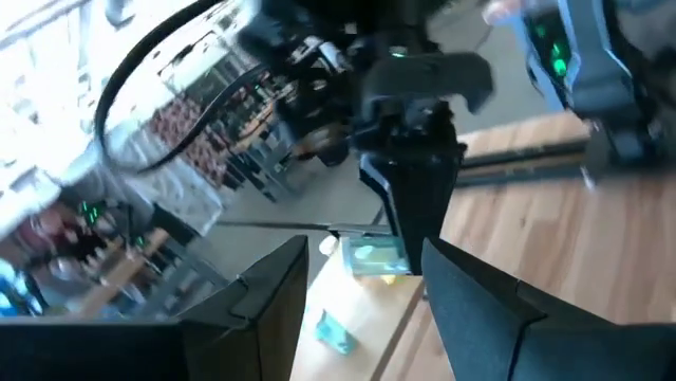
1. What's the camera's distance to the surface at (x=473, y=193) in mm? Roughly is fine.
About 686 mm
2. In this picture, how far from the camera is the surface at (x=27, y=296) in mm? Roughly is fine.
About 3435 mm
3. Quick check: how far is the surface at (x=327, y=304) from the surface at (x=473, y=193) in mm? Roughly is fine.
About 386 mm
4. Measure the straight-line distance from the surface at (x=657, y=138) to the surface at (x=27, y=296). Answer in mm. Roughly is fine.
About 4800 mm
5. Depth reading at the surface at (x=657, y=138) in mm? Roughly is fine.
About 438 mm
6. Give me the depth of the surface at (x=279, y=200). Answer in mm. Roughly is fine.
About 4262 mm
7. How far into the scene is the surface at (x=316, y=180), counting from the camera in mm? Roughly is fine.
About 3956 mm
